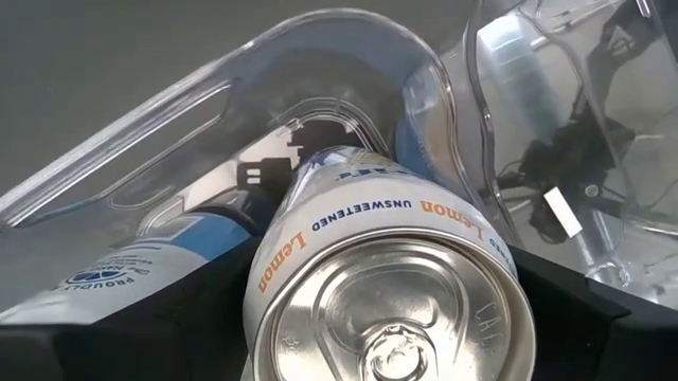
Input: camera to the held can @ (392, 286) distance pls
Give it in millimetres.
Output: 67 millimetres.
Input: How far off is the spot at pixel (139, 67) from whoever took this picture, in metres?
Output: 0.178 metres.
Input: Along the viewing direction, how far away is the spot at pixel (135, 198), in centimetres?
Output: 18.1 centimetres.
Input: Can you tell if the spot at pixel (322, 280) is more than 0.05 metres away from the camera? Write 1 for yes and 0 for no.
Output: 1
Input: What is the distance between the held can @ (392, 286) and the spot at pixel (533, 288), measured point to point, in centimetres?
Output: 3.4 centimetres.
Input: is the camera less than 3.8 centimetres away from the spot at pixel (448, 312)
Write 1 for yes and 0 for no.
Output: 0
